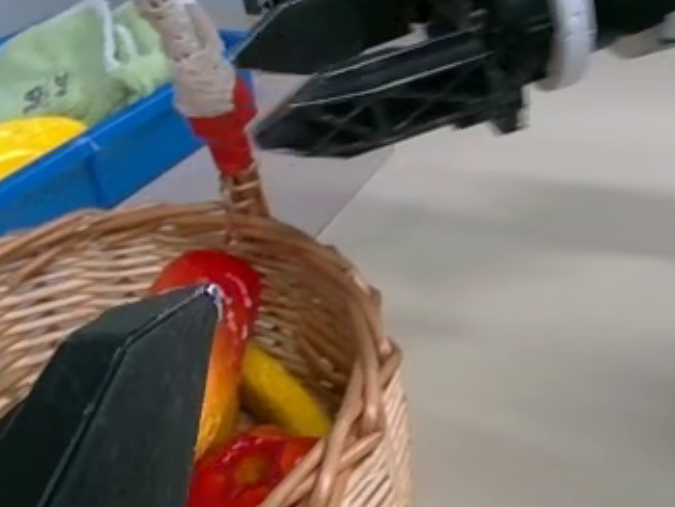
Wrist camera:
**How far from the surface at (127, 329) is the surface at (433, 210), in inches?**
The straight-line distance between the surface at (433, 210) and the surface at (127, 329) is 17.3 in.

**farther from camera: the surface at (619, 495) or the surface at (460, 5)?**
Between the surface at (619, 495) and the surface at (460, 5), the object deeper in the scene is the surface at (619, 495).

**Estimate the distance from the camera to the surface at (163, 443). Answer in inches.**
Seen from the camera, the surface at (163, 443) lies at a depth of 3.4 in.

